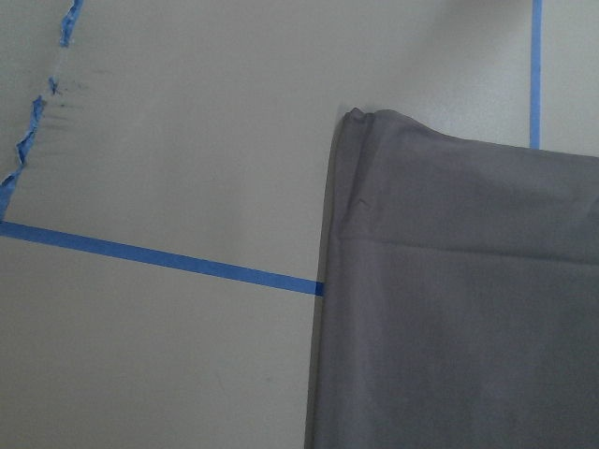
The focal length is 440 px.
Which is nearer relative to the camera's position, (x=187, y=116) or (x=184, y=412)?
(x=184, y=412)

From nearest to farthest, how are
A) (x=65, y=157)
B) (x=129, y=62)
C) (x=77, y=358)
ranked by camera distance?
(x=77, y=358), (x=65, y=157), (x=129, y=62)

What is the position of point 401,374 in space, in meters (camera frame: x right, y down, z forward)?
(0.074, 0.107, 0.315)

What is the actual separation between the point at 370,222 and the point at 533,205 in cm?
14.8

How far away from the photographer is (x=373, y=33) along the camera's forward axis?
385mm

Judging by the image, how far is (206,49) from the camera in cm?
35.2

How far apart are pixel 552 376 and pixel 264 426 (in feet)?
0.733

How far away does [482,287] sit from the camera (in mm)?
342

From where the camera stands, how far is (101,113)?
32.5 centimetres

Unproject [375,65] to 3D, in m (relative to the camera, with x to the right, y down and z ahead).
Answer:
(0.066, -0.141, 0.377)

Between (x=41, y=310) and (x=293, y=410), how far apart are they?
0.592 ft

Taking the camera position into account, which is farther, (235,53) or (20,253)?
(235,53)

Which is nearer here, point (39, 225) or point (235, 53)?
point (39, 225)

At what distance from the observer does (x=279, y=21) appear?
371mm

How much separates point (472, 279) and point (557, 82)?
0.216 metres

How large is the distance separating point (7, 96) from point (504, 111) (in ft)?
1.324

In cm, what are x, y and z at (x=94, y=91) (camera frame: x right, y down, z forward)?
(-15.5, -10.3, 32.8)

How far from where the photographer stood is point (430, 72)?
0.386 m

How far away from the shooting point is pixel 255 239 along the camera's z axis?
321mm

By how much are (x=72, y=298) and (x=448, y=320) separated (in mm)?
269

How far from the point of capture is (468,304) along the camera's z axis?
336 millimetres

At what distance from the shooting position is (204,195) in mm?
323

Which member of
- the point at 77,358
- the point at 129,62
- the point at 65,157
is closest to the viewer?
the point at 77,358
